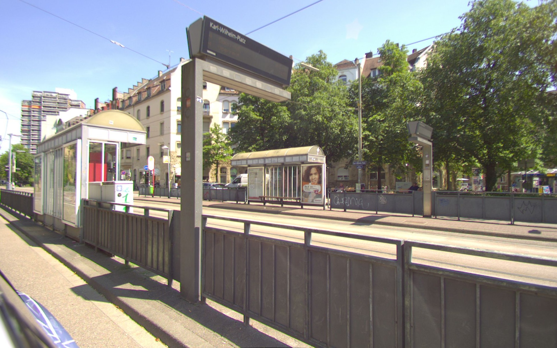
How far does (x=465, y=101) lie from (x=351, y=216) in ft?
41.1

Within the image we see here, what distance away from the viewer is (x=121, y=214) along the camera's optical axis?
4.66 meters

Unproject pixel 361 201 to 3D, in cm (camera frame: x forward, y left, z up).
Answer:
(1216, -367, -115)

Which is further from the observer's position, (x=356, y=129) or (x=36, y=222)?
(x=356, y=129)

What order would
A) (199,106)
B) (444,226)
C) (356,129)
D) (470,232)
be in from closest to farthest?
(199,106)
(470,232)
(444,226)
(356,129)

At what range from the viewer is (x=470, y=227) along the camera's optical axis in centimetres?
822

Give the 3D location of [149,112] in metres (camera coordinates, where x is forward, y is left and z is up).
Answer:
(48.80, 21.07, 9.87)

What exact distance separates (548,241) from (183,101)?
28.4 ft

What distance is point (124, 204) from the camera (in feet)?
15.7

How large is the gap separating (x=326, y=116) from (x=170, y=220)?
15.4 metres

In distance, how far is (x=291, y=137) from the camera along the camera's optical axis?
2768 centimetres

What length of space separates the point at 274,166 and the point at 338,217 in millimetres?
5683

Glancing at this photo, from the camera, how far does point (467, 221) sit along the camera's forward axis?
30.8 ft

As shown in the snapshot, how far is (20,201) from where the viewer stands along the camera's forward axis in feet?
39.4

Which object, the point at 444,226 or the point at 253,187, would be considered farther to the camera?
the point at 253,187

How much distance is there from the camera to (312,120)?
24691mm

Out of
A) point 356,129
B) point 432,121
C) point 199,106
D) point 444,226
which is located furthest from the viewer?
point 356,129

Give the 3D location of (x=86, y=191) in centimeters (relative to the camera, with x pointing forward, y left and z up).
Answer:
(627, 407, -39)

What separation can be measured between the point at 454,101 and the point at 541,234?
1549 centimetres

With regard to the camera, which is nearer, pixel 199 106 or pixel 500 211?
pixel 199 106

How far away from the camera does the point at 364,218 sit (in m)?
10.3

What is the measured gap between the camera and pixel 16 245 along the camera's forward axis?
677cm

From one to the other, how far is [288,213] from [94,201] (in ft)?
26.3
